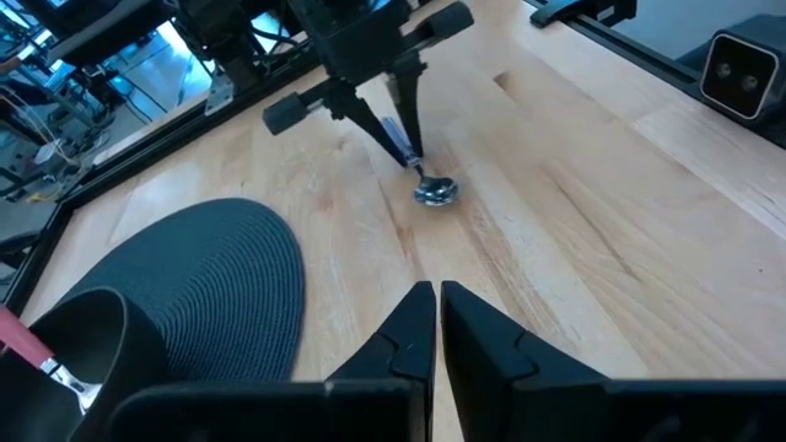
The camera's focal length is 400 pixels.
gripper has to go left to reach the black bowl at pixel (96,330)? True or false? true
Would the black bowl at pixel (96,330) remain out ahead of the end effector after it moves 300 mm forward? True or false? false
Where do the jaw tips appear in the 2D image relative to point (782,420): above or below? above
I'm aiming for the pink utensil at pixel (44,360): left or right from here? left
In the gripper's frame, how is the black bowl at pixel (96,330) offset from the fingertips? left 0.24 m; down 0.13 m; forward 0.16 m
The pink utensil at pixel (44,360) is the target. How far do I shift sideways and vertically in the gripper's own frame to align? left 0.27 m; down 0.14 m
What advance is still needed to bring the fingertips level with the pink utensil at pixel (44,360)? 0.14 m
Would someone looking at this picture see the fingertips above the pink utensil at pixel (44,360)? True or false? true
